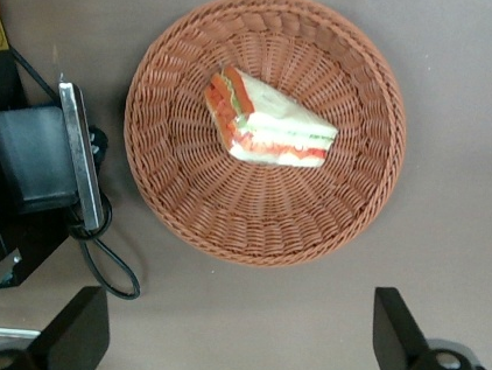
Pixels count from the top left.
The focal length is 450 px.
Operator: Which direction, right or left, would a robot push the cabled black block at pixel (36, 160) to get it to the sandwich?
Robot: Right.
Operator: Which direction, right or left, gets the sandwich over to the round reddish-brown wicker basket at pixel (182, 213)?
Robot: Left.
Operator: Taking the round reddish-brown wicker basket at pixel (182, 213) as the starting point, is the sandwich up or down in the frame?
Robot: Up.
